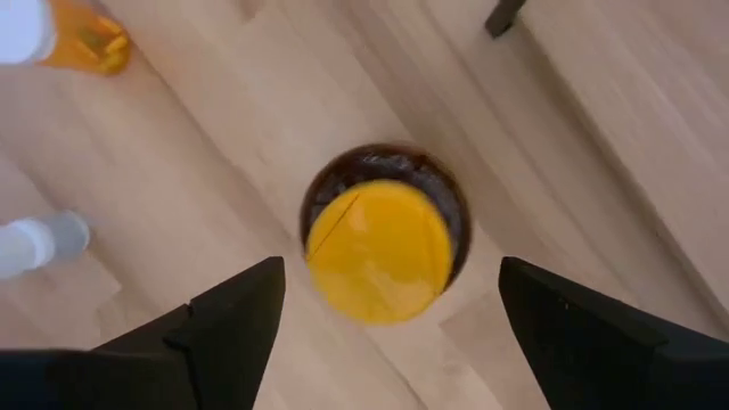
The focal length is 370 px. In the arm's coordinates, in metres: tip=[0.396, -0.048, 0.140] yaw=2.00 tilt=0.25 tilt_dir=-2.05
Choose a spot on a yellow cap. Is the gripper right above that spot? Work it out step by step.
Yellow cap: pixel (378, 243)
Spot straight below the gripper: (399, 265)
Error right in the image ≈ -0.007 m
Error up in the image ≈ 0.007 m
Image right, in the arm's axes = (cos(yaw), sin(yaw)) = (cos(2.00), sin(2.00)) = (-0.416, 0.909)
Image up, in the arm's axes = (-sin(yaw), cos(yaw)) = (-0.909, -0.416)
Move = error right · image right + error up · image up = -0.007 · (-0.416, 0.909) + 0.007 · (-0.909, -0.416) = (-0.003, -0.009) m
New position = tip + move = (0.396, -0.048) + (-0.003, -0.009) = (0.393, -0.057) m
Distance to move = √((-0.003)² + (-0.009)²) = 0.009 m
Lined up (within 0.02 m)? 0.009 < 0.02, so yes
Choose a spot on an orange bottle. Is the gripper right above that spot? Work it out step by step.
Orange bottle: pixel (57, 34)
Spot straight below the gripper: (399, 265)
Error right in the image ≈ -0.190 m
Error up in the image ≈ 0.095 m
Image right, in the arm's axes = (cos(yaw), sin(yaw)) = (cos(2.00), sin(2.00)) = (-0.416, 0.909)
Image up, in the arm's axes = (-sin(yaw), cos(yaw)) = (-0.909, -0.416)
Move = error right · image right + error up · image up = -0.190 · (-0.416, 0.909) + 0.095 · (-0.909, -0.416) = (-0.007, -0.212) m
New position = tip + move = (0.396, -0.048) + (-0.007, -0.212) = (0.389, -0.260) m
Distance to move = √((-0.007)² + (-0.212)²) = 0.212 m
Lined up (within 0.02 m)? 0.212 ≥ 0.02, so no
